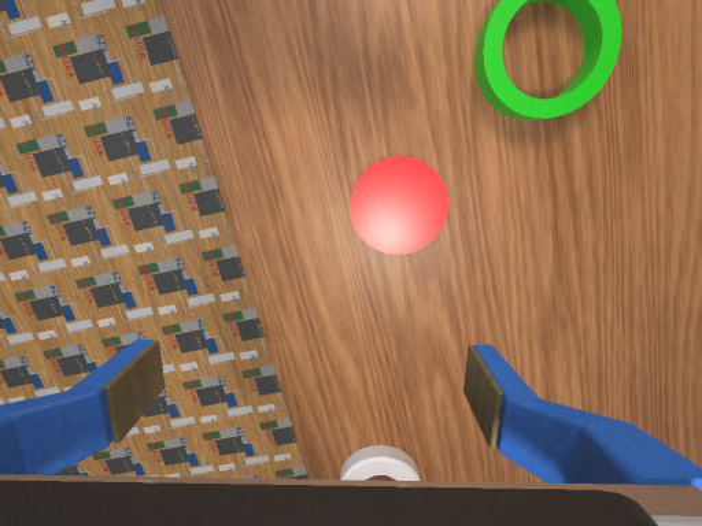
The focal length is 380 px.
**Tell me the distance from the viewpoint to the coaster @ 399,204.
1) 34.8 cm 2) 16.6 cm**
1) 34.8 cm

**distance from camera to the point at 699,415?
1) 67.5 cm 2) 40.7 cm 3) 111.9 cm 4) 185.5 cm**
2) 40.7 cm

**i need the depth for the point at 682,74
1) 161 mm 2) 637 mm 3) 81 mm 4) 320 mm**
4) 320 mm

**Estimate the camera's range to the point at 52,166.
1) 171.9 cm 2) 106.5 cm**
2) 106.5 cm

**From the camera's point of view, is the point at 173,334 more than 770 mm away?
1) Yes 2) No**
1) Yes

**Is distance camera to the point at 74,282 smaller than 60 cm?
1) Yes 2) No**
2) No

